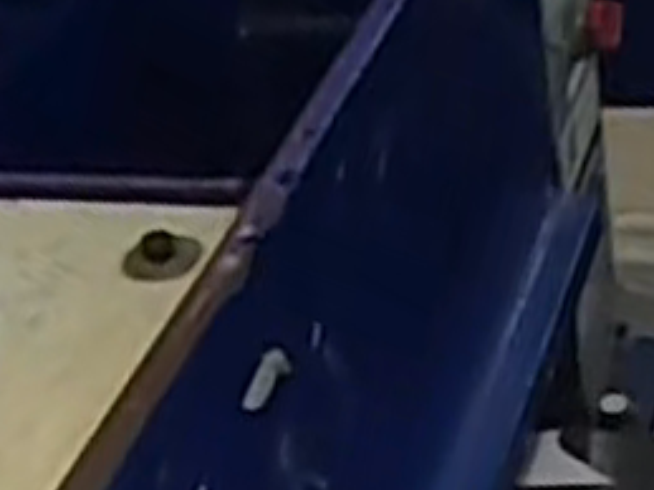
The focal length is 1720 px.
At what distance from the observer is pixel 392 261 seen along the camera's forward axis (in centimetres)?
59.4

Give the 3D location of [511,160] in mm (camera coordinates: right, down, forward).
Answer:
(86, -40, 804)

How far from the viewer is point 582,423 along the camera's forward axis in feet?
2.994

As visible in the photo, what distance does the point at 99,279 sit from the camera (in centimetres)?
51.1

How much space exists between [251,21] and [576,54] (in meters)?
0.160

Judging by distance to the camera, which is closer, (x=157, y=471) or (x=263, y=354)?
(x=157, y=471)

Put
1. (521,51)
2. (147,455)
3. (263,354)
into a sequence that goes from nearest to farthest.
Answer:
(147,455)
(263,354)
(521,51)

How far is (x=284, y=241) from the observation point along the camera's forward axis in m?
0.512

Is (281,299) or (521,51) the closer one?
(281,299)

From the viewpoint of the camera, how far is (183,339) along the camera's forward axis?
46.1cm

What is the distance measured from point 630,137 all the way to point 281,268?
1046 millimetres

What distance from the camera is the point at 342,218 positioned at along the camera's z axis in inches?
21.94

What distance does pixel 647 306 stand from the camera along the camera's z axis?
151.6cm

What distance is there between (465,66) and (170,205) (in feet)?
0.852

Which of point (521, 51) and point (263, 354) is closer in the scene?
point (263, 354)

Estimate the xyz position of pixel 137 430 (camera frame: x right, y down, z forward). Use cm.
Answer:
(-4.7, 4.7, 43.7)

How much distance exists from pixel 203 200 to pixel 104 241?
0.104 feet

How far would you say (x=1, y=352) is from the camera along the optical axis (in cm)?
48.8

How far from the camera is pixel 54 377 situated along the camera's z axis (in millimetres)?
471

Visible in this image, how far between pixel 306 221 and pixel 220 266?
0.057 meters

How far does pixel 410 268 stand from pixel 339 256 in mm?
58

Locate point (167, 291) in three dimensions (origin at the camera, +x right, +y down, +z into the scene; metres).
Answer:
(-0.046, 0.014, 0.505)

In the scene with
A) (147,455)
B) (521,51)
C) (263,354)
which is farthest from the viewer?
(521,51)
